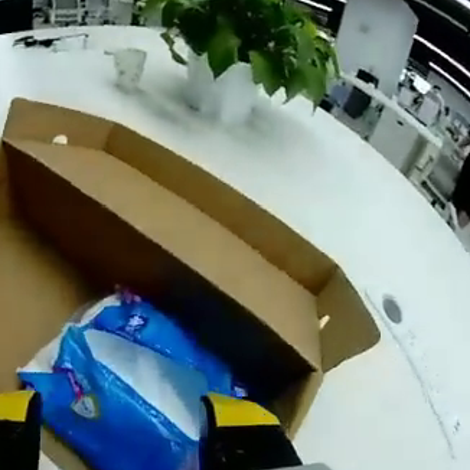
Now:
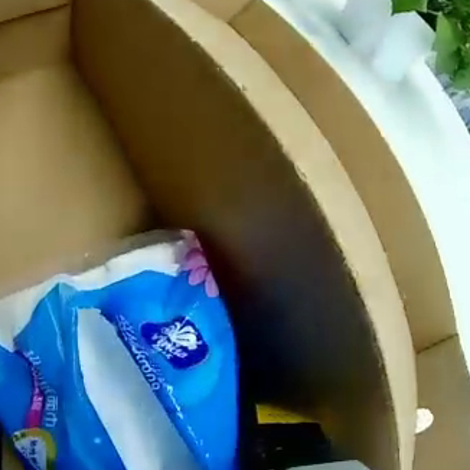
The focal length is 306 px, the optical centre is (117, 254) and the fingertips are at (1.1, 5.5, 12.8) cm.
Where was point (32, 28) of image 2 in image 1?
out of view
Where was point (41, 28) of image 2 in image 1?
out of view
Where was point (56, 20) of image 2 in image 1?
[1, 188]
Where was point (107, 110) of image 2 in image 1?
[47, 232]
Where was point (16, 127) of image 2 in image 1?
out of view
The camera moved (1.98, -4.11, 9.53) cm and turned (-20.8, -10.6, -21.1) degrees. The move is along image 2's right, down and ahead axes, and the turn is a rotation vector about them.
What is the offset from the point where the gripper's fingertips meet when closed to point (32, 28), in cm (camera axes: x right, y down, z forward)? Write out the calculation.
Match in image 1: out of view, so can't triangulate
Estimated depth ≈ 14.0 cm
Right of the camera ≈ -5.1 cm
Down from the camera ≈ -13.5 cm
Offset = (right, down, depth) - fingertips = (-5.1, -13.5, 14.0) - (1.1, 5.5, 12.8) = (-6.2, -19.0, 1.2) cm
Between the fingers? no
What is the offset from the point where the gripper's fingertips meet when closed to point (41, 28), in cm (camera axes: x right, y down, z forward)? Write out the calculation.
Match in image 1: out of view, so can't triangulate
Estimated depth ≈ 14.3 cm
Right of the camera ≈ -4.6 cm
Down from the camera ≈ -13.7 cm
Offset = (right, down, depth) - fingertips = (-4.6, -13.7, 14.3) - (1.1, 5.5, 12.8) = (-5.7, -19.2, 1.5) cm
Between the fingers? no
